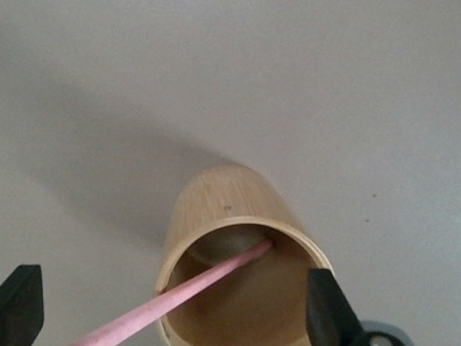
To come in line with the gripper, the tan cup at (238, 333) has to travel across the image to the left.
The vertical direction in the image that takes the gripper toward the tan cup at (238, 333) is down.
